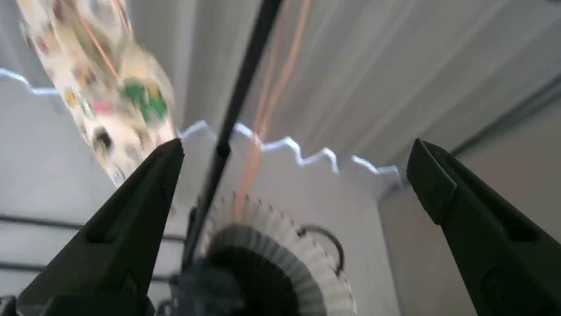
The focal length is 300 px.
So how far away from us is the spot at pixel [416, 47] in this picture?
101.9 centimeters
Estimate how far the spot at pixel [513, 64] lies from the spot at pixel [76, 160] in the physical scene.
164.1 centimeters
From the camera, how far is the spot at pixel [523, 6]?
91.0 centimeters
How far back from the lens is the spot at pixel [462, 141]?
133.1 centimeters
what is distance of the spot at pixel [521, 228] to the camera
11.8 centimeters
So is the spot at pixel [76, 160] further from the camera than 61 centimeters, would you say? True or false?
true
